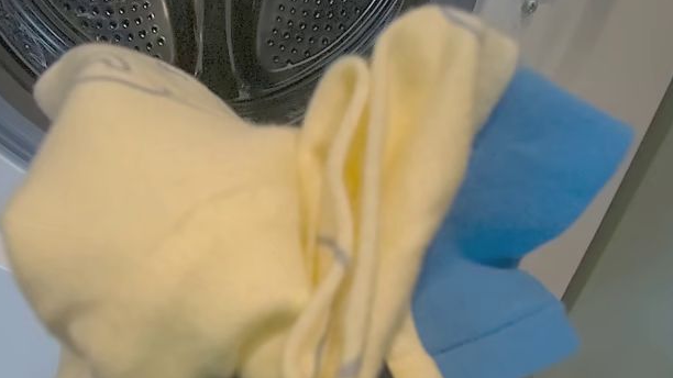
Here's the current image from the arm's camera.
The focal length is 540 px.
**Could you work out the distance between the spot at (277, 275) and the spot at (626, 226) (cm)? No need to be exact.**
41 cm

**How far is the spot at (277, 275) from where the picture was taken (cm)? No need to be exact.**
8 cm

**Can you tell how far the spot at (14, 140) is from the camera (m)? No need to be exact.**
0.33 m

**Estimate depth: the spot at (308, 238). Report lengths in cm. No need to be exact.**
9 cm

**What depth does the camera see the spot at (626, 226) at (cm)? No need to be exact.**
42 cm

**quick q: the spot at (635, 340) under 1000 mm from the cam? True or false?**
true

